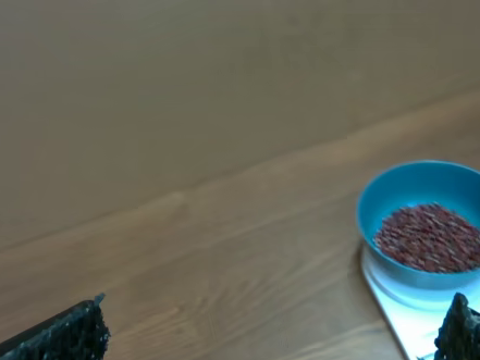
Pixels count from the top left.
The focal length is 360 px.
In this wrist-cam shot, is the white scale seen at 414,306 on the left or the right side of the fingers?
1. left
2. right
2

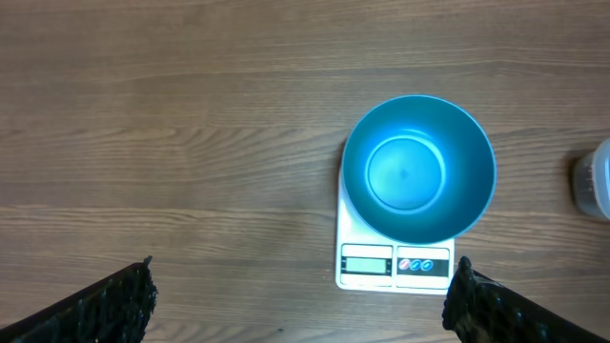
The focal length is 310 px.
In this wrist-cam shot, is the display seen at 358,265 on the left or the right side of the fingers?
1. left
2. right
2

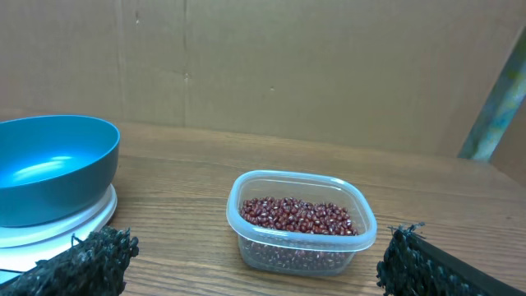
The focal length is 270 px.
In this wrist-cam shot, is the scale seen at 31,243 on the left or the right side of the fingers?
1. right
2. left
2

